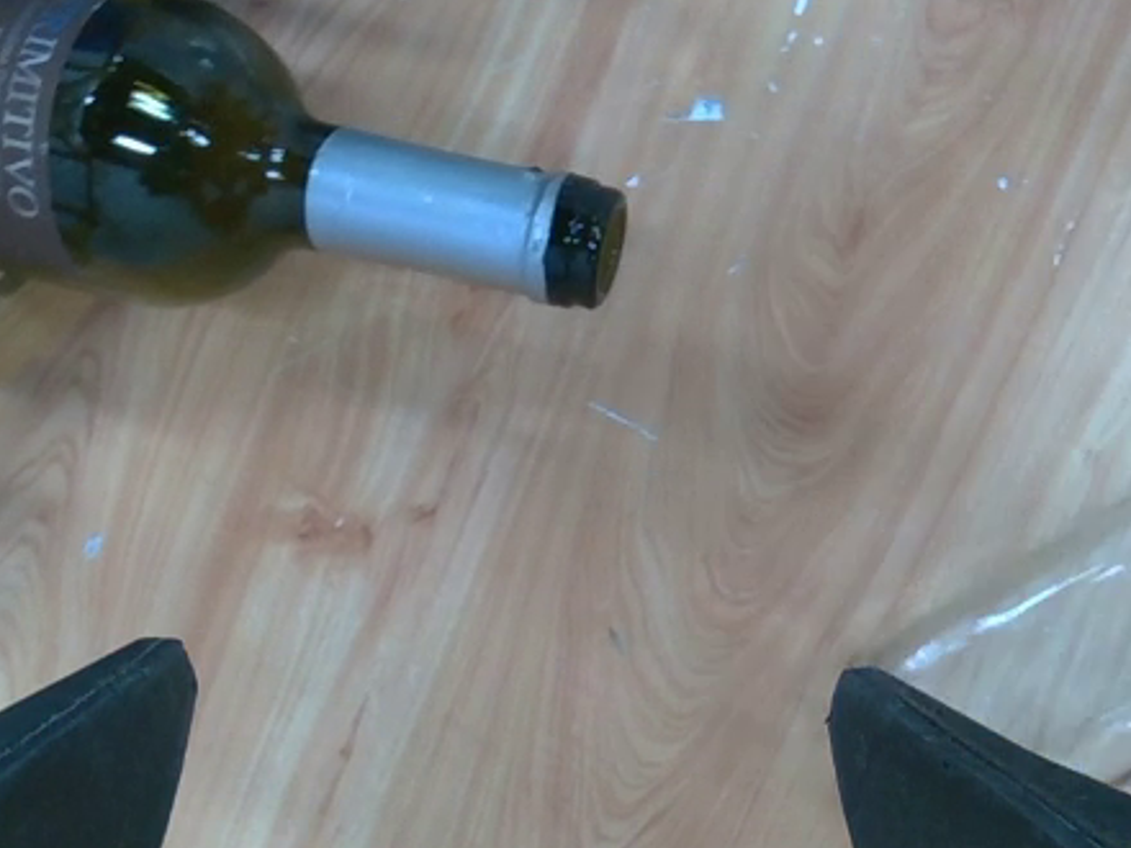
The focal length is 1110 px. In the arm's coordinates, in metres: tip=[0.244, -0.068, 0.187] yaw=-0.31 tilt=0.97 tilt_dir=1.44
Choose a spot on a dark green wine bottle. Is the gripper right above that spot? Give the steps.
Dark green wine bottle: at (134, 160)
Where the gripper would land: (666, 654)
Error right in the image ~ -0.103 m
Error up in the image ~ 0.108 m
Image right, in the arm's axes = (cos(yaw), sin(yaw)) = (cos(-0.31), sin(-0.31)) = (0.952, -0.305)
Image up, in the arm's axes = (-sin(yaw), cos(yaw)) = (0.305, 0.952)
Move = error right * image right + error up * image up = -0.103 * (0.952, -0.305) + 0.108 * (0.305, 0.952) = (-0.065, 0.134) m
Target = tip + move = (0.244, -0.068) + (-0.065, 0.134) = (0.179, 0.066) m
Distance to move = sqrt((-0.065)**2 + 0.134**2) = 0.149 m
Lined up (within 0.02 m)? 0.149 >= 0.02, so no
